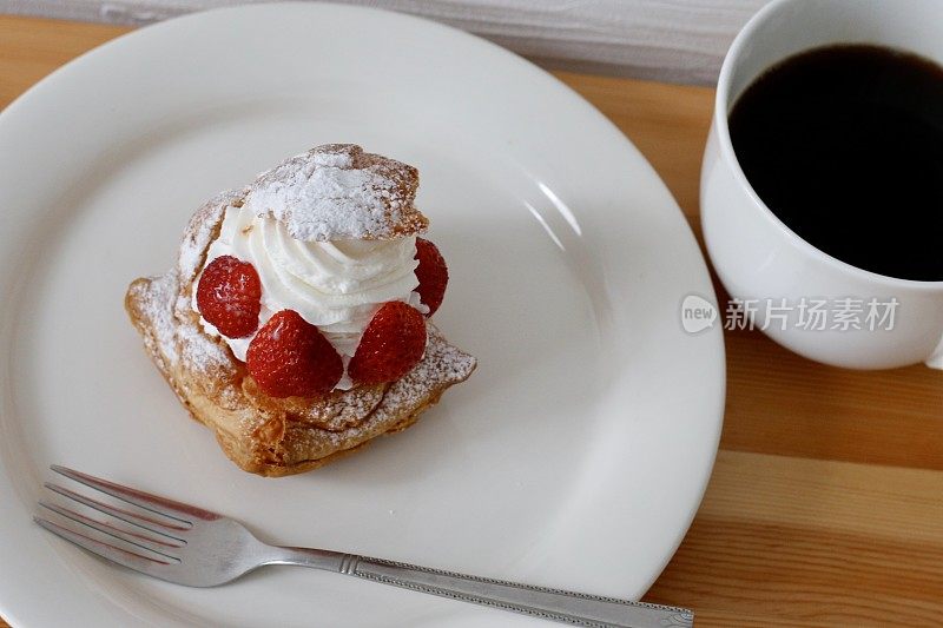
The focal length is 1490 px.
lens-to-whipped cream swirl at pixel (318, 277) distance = 38.0 centimetres
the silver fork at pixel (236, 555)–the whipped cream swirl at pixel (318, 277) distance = 7.3 centimetres
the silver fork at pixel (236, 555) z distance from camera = 37.4 centimetres
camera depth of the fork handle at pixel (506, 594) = 36.8 centimetres
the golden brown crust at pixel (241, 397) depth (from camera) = 38.7 centimetres
